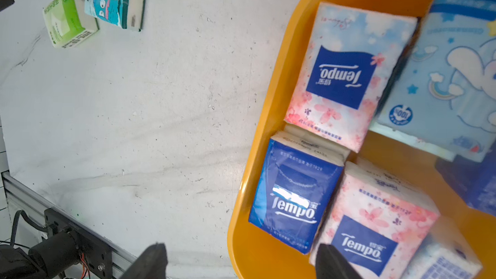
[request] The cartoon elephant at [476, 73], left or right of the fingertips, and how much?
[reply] Roughly 0.115 metres right for the cartoon elephant at [476, 73].
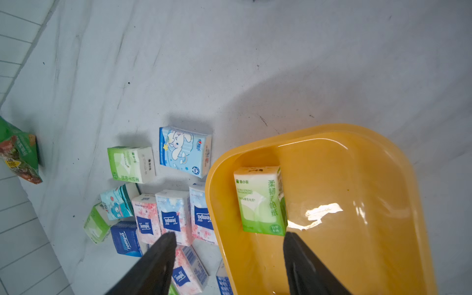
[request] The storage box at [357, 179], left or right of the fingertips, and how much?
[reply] Roughly 0.132 metres right for the storage box at [357, 179].
